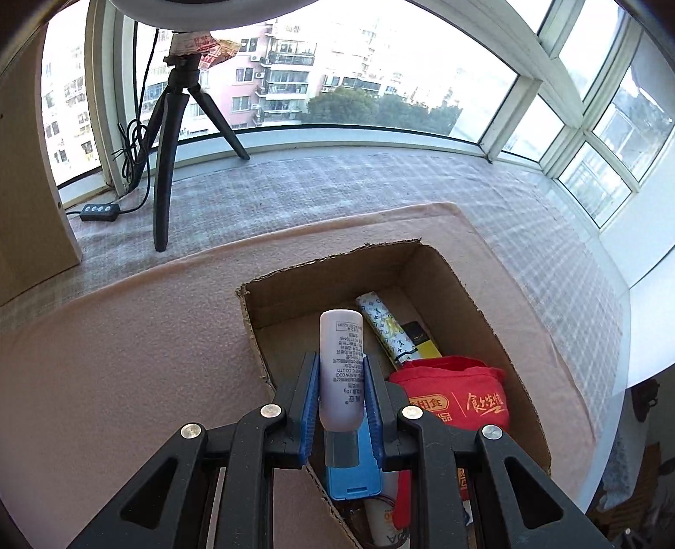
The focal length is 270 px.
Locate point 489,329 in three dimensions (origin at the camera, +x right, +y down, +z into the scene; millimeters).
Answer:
(127, 44, 193)

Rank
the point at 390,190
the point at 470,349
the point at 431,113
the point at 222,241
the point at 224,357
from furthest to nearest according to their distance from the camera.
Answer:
the point at 431,113 > the point at 390,190 > the point at 222,241 > the point at 470,349 > the point at 224,357

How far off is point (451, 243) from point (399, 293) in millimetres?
132

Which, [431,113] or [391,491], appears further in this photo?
[431,113]

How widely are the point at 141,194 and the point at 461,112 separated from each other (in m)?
0.718

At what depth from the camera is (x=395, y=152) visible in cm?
46.3

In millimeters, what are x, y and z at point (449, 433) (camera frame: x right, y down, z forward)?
(33, 46, 62)

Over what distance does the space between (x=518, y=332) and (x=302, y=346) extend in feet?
0.875

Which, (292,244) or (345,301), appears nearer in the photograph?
(345,301)

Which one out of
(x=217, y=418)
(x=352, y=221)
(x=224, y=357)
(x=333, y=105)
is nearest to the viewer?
(x=217, y=418)

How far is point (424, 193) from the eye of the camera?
1.294ft

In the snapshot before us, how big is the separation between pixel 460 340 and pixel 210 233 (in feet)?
0.856

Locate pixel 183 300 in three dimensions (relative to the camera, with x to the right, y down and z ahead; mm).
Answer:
(-129, 20, 194)

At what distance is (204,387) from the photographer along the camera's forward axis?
6.32 inches

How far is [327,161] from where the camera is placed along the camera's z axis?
0.375 m

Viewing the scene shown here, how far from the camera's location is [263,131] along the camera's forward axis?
0.372m

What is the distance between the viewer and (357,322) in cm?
11.9

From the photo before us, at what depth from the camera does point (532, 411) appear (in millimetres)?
155

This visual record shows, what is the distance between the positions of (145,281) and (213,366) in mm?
103

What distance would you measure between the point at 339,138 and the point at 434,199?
196 millimetres

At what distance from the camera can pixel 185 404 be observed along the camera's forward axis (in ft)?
0.488

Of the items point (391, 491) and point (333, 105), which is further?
point (333, 105)

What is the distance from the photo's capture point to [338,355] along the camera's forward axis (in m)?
0.108
